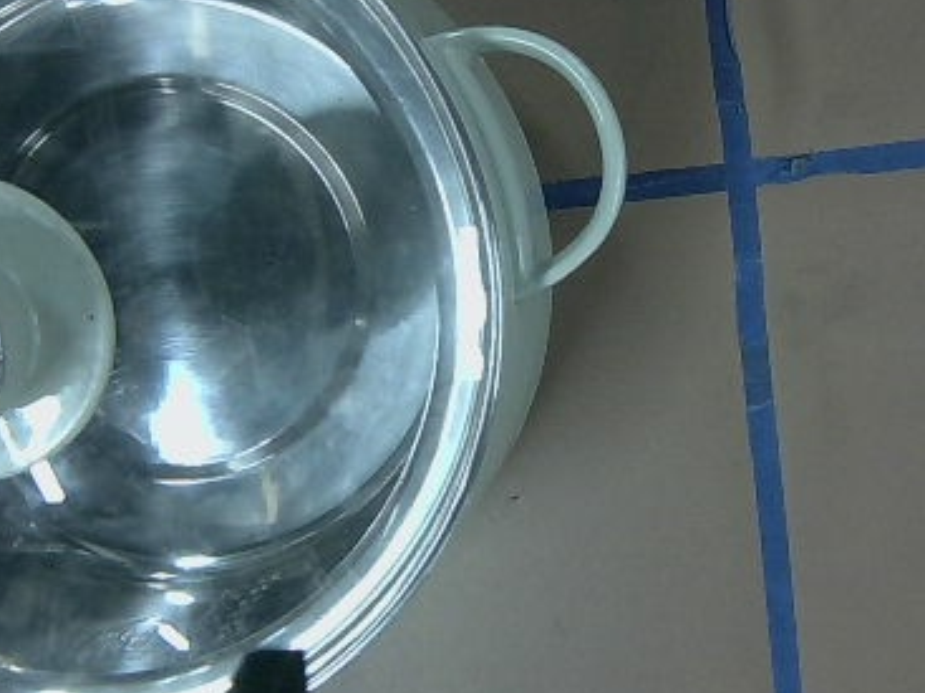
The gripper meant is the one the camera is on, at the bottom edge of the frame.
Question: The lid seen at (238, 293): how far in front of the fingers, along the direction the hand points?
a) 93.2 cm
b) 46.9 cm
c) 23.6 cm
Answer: c)

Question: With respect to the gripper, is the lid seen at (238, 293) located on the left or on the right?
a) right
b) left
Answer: b)

